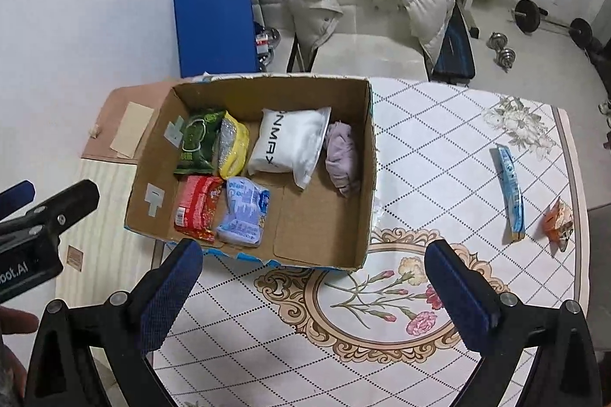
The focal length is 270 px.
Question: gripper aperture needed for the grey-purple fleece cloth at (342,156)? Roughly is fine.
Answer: 46 mm

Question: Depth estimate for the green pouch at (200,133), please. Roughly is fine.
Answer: 406 mm

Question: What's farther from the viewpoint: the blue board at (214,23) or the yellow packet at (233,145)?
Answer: the blue board

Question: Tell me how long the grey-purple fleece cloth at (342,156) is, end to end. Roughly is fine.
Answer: 105 mm

